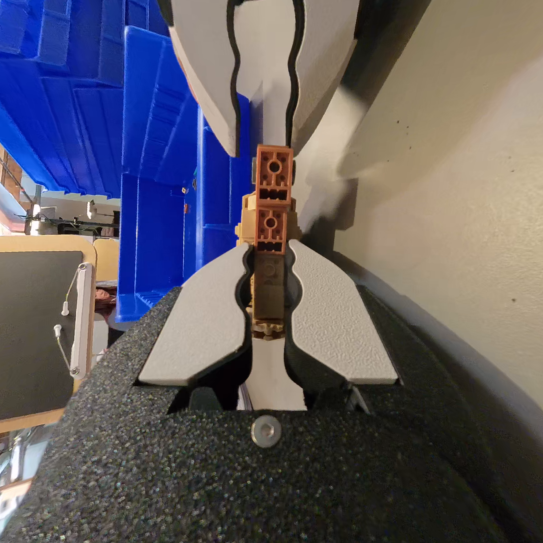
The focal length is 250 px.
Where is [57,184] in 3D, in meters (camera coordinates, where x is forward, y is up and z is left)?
(0.437, 0.158, 0.388)

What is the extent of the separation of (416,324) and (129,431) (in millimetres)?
101

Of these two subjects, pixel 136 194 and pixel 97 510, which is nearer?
pixel 97 510

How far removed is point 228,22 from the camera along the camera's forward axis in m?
0.093

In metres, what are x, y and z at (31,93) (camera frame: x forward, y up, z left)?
(0.270, 0.201, 0.273)

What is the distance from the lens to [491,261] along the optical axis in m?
0.081

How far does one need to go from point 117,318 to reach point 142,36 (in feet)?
0.673

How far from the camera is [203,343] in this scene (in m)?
0.073

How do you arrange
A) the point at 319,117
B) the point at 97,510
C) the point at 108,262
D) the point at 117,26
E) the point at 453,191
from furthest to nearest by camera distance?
the point at 108,262, the point at 117,26, the point at 319,117, the point at 453,191, the point at 97,510

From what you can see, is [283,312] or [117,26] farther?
[117,26]

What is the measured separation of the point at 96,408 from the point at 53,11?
0.416m

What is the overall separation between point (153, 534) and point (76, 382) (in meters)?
0.544

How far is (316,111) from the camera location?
0.116 meters

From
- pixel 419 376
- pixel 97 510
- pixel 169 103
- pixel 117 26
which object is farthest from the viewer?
pixel 117 26

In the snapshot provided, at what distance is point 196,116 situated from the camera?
0.255 m

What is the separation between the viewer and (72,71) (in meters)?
0.261

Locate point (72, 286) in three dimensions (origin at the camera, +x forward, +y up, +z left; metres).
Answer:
(0.474, -0.029, 0.385)

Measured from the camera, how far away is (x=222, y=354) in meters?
0.070

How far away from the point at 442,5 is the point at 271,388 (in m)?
0.225

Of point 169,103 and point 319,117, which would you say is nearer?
point 319,117

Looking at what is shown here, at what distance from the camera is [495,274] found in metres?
0.080

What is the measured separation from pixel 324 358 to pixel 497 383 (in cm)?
5.9

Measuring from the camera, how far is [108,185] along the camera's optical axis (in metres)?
0.461
